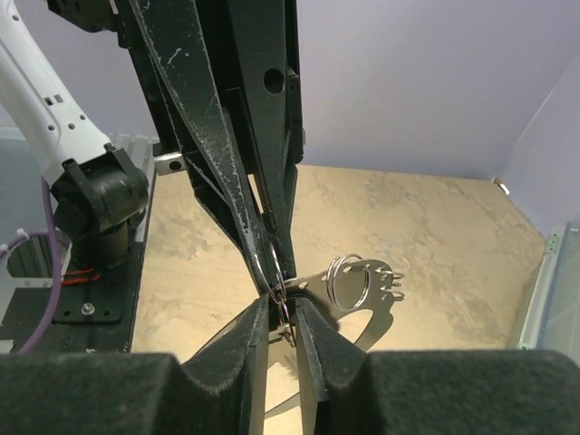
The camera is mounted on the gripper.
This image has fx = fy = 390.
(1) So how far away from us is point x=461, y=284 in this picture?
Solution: about 60.0 cm
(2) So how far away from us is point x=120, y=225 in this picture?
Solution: about 45.0 cm
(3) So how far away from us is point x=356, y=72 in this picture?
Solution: about 69.1 cm
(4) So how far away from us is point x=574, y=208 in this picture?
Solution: about 72.1 cm
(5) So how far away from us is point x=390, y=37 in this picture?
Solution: about 66.2 cm
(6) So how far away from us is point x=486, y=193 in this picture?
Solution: about 82.5 cm
